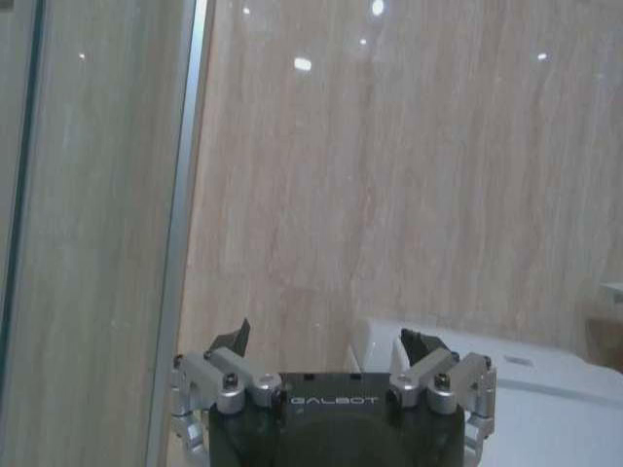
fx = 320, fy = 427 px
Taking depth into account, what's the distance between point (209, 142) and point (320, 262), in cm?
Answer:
31.0 cm
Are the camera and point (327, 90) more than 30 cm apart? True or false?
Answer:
True
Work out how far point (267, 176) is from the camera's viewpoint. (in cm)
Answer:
68.9 cm
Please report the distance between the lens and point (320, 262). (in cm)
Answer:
69.4 cm
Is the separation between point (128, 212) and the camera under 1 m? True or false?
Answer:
True
